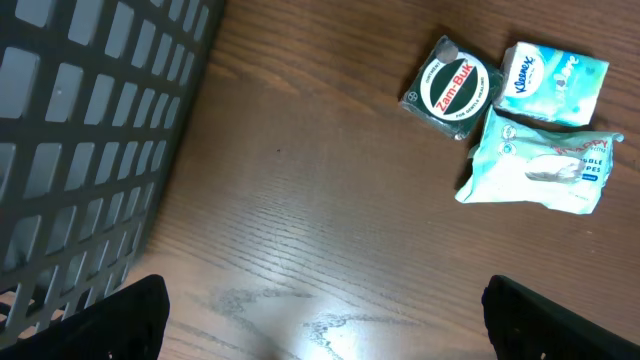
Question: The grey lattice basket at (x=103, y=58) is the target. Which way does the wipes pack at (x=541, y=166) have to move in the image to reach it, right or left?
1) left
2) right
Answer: 1)

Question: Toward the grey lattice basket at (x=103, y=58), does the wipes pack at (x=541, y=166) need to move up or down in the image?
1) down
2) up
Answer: 2)

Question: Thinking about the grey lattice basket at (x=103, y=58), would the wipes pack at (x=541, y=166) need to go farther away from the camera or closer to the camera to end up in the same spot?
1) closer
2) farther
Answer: 1)

